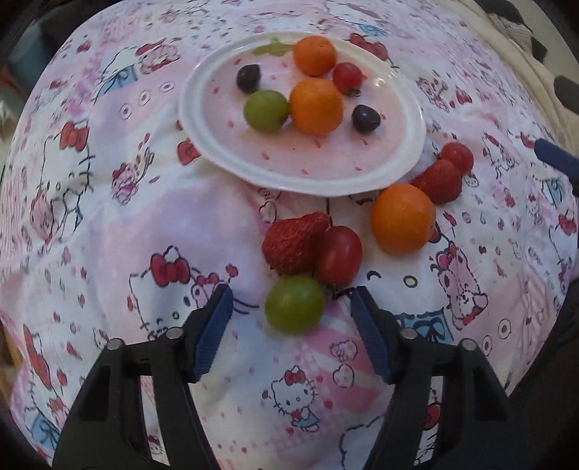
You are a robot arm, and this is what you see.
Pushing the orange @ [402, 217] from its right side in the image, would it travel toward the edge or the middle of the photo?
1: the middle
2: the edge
1
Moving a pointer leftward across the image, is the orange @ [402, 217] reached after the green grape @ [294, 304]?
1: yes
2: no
2
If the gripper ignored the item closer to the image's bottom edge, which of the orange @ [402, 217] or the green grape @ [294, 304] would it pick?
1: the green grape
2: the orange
2
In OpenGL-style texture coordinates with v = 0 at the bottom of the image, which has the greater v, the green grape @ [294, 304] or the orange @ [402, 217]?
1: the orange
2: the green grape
1
